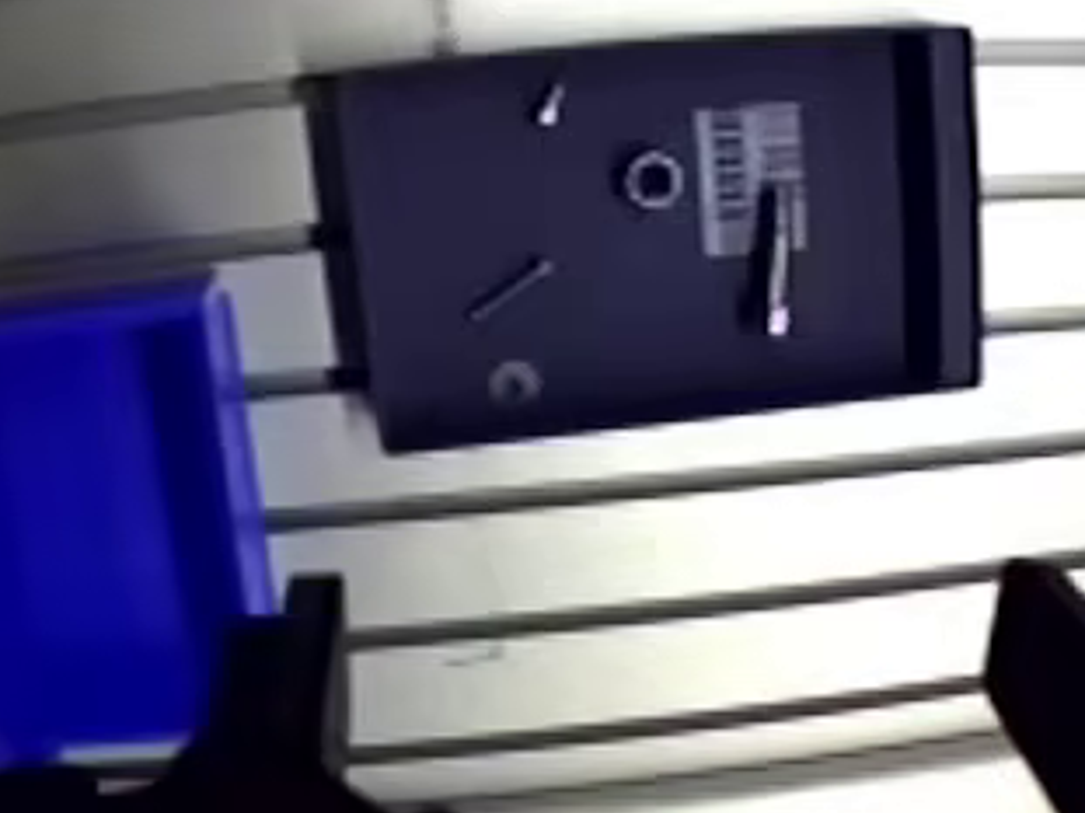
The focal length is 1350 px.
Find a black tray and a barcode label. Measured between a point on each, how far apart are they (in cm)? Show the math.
Black tray: at (427, 197), depth: about 43.6 cm
Barcode label: at (730, 137), depth: about 43.3 cm
Difference across the image: about 10.4 cm
Depth difference = 43.6 - 43.3 = 0.3 cm
Total distance = sqrt(difference across the image^2 + depth difference^2) = sqrt(10.4^2 + 0.3^2) = 10.4 cm
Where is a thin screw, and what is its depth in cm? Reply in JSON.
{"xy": [511, 287], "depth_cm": 44.3}
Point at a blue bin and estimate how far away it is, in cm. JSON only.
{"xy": [68, 511], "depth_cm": 47.1}
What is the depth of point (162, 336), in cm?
45.2
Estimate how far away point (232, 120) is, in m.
0.433
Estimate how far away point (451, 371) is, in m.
0.454
